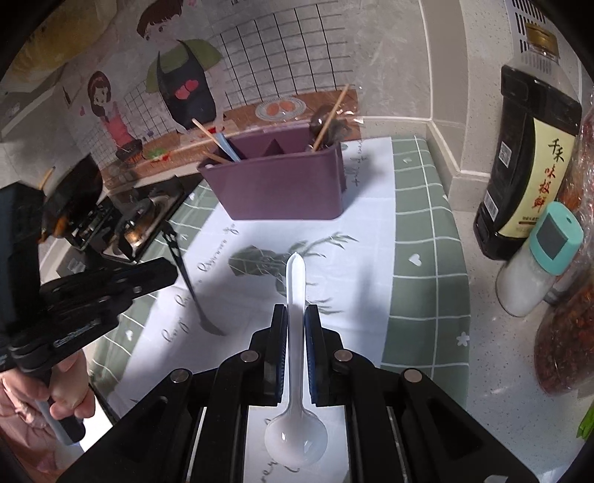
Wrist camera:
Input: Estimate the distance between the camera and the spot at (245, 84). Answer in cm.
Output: 38.7 cm
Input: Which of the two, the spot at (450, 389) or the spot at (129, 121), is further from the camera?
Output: the spot at (129, 121)
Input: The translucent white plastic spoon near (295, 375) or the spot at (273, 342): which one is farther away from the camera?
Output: the translucent white plastic spoon near (295, 375)
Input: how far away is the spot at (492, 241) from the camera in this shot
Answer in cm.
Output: 18.7 cm
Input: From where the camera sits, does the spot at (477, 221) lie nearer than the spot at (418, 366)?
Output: no
